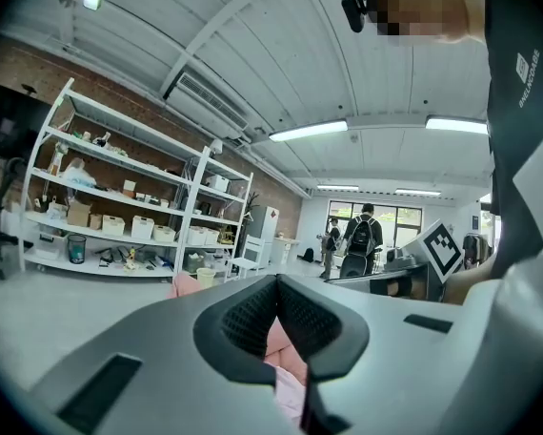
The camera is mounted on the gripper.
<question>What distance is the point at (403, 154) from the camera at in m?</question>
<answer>2.65m</answer>
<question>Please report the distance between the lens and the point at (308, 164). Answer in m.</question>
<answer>4.71m</answer>
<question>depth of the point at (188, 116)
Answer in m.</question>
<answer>2.34m</answer>
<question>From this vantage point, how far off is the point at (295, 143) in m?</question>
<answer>3.57m</answer>
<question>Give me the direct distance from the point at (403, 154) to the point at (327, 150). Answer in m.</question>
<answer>2.09m</answer>
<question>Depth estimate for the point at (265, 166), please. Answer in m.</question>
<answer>4.32m</answer>
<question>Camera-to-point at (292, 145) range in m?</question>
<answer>3.68m</answer>
